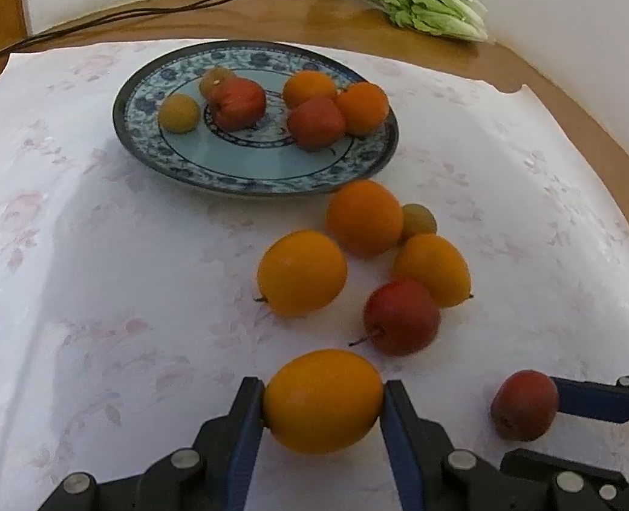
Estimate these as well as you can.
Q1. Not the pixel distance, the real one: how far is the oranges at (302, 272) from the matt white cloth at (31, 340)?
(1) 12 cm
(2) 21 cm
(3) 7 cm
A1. (1) 12 cm

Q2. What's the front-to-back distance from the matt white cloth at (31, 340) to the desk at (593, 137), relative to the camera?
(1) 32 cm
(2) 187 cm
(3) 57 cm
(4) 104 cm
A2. (1) 32 cm

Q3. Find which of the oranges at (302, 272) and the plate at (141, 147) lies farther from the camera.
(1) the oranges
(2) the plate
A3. (2) the plate

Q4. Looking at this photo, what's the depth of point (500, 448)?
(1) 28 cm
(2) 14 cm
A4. (2) 14 cm

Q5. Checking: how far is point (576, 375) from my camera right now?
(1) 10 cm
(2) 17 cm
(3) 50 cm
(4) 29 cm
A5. (2) 17 cm

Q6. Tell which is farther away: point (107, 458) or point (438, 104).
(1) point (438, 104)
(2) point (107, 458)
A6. (1) point (438, 104)

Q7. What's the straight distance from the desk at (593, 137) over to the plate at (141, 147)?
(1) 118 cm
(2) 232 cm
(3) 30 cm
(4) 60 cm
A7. (4) 60 cm

